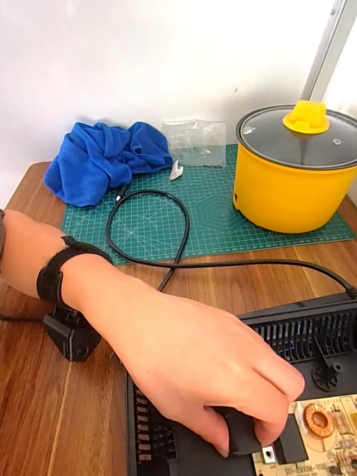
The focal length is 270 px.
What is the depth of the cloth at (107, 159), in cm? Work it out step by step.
Edge pixels: (45, 185), (155, 127)
Physical size ≈ 22.6 cm
Apparent size = √((155 - 45)² + (185 - 127)²) = 124 px
Depth = focal length × physical size / apparent size = 270 × 22.6 / 124 = 49.2 cm
